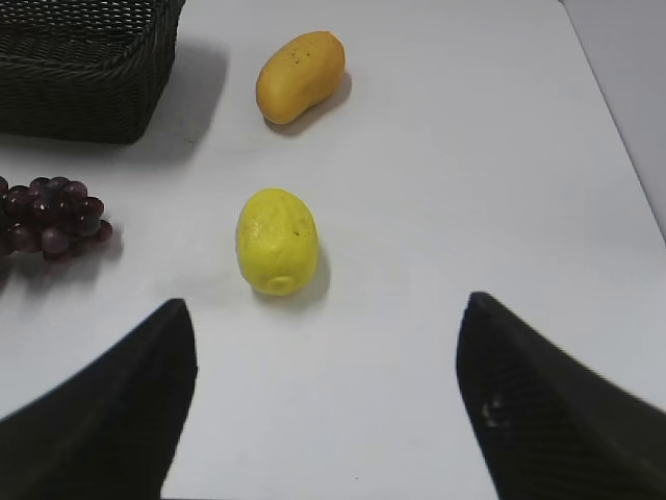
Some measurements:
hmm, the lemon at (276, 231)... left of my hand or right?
left
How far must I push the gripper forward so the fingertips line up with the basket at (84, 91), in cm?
32.1 cm
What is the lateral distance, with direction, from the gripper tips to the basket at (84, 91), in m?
left: 0.187 m
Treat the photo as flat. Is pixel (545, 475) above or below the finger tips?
below
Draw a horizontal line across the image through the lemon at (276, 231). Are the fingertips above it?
no
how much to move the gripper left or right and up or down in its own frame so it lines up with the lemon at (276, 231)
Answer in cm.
left: 3.3 cm, down: 7.0 cm
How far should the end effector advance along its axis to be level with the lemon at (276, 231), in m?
0.215 m
